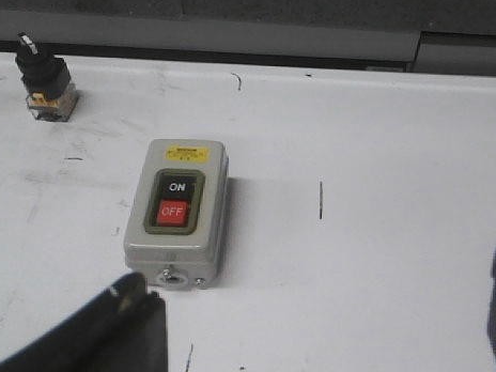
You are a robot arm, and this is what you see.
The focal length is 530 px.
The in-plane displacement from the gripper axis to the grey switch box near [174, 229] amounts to 0.093 m to the left and 0.087 m down.
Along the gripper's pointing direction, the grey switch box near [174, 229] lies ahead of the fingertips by 0.201 m.
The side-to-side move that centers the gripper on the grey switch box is 0.093 m to the left.
